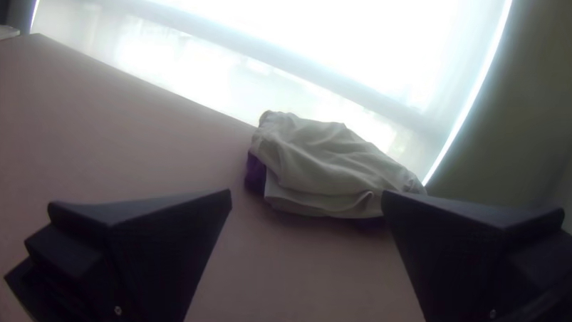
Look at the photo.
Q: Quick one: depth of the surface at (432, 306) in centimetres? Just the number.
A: 6.1
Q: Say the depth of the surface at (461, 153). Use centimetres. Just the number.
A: 63.9
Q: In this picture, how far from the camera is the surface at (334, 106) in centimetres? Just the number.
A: 66.3
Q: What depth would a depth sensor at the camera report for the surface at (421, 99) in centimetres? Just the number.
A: 63.2
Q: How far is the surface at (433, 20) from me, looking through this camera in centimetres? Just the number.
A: 51.7
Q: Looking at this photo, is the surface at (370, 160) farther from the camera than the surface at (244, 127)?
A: No
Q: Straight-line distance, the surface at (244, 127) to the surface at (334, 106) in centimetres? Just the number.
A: 27.3
